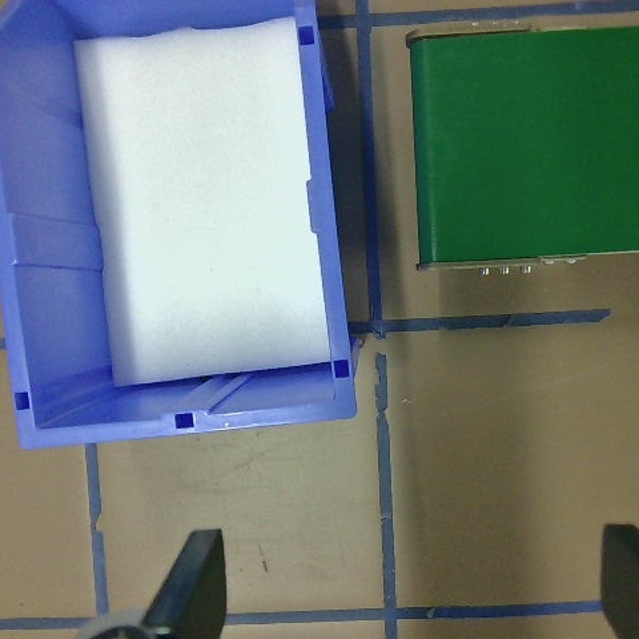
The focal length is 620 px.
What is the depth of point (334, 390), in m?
0.361
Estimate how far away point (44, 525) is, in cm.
51.3
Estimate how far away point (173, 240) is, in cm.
45.1
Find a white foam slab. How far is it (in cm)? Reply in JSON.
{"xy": [195, 127], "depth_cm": 44.7}
